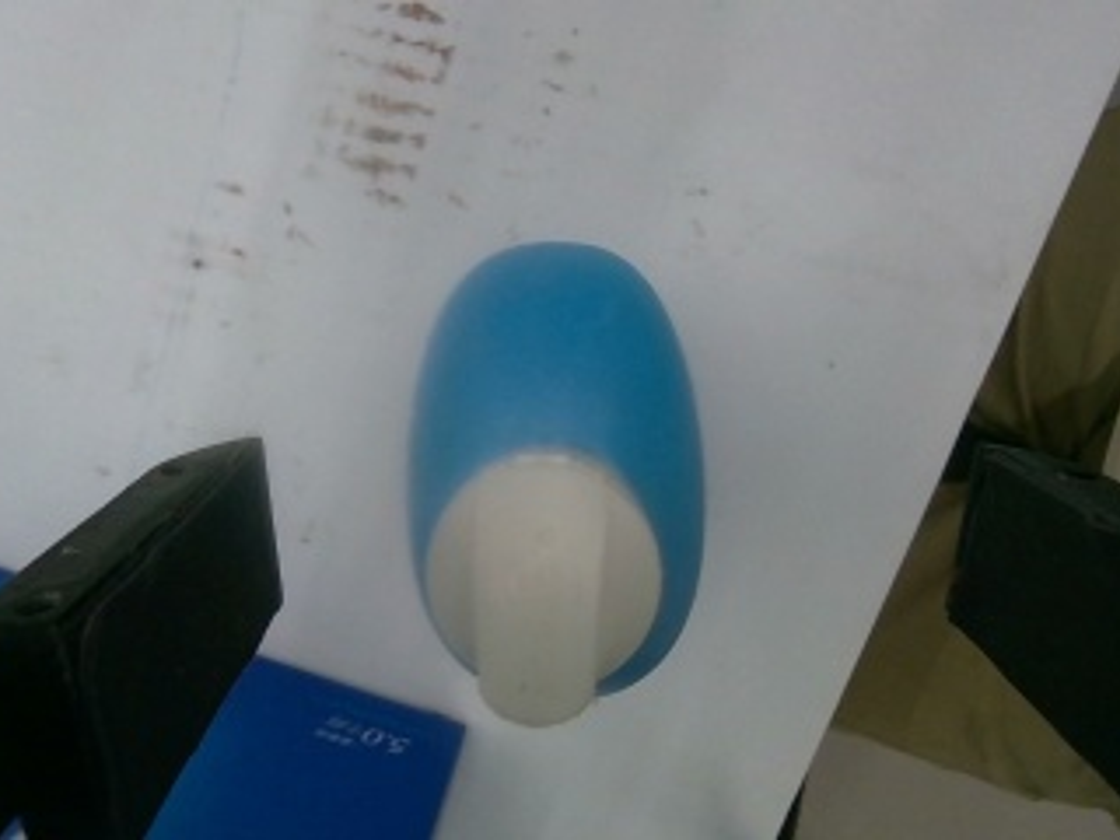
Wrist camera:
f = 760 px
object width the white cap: 32 millimetres
